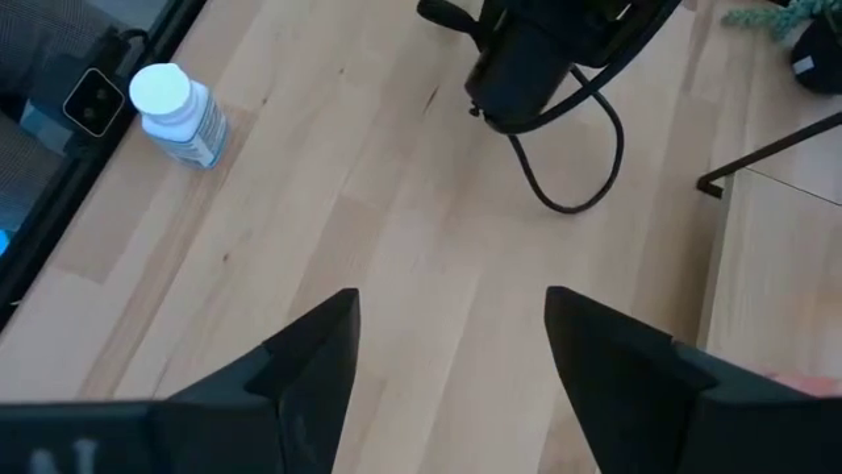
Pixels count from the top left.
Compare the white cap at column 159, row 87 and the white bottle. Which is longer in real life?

white bottle

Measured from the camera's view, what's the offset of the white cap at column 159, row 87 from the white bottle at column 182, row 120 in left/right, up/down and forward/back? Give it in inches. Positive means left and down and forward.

+0.4, -0.8, -0.4

